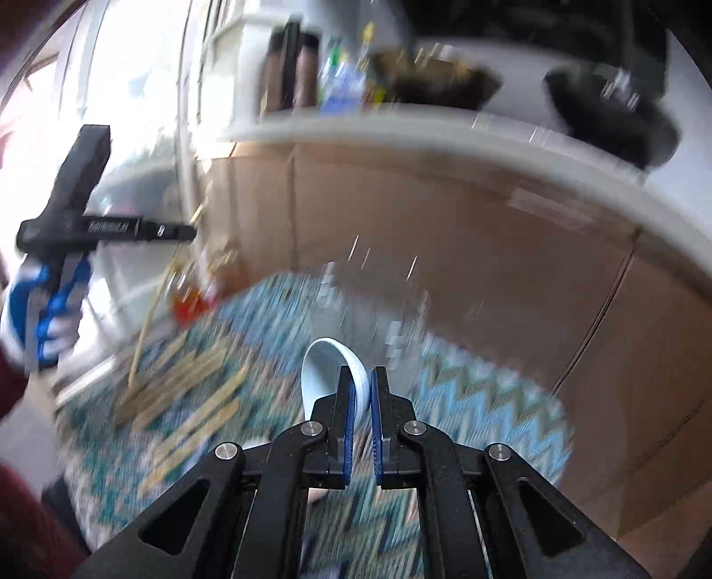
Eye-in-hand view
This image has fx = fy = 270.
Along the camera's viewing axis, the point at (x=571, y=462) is 33.9 cm out.
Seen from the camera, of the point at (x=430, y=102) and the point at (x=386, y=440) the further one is the point at (x=430, y=102).
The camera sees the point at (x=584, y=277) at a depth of 25.0 cm.
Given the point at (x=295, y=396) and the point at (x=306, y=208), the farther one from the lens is the point at (x=306, y=208).
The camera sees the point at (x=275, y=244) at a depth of 60.5 cm.
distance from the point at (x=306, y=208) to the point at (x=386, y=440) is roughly 48.3 cm
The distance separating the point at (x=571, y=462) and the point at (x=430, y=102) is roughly 79.9 cm.
